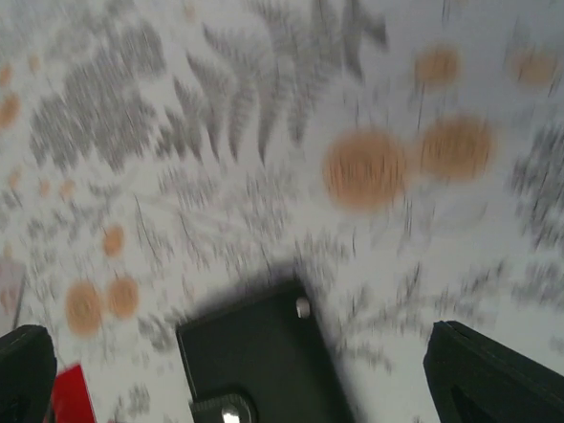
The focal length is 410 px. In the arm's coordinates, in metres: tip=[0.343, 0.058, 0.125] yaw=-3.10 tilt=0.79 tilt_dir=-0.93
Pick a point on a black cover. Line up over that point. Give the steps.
Black cover: at (258, 363)
Going straight down, the gripper lands at: (369, 309)
Gap right in the image: about -0.050 m
Gap up in the image: about -0.026 m
Image right, in the arm's axes = (cos(yaw), sin(yaw)) = (cos(-3.10), sin(-3.10)) = (-0.999, -0.042)
Image up, in the arm's axes = (-sin(yaw), cos(yaw)) = (0.042, -0.999)
Move = gap right * image right + gap up * image up = -0.050 * (-0.999, -0.042) + (-0.026) * (0.042, -0.999) = (0.049, 0.028) m
Goal = tip + move = (0.343, 0.058) + (0.049, 0.028) = (0.392, 0.086) m
Length of the move = sqrt(0.049^2 + 0.028^2) = 0.056 m
Lined up before the move (within 0.02 m)? 0.056 >= 0.02, so no
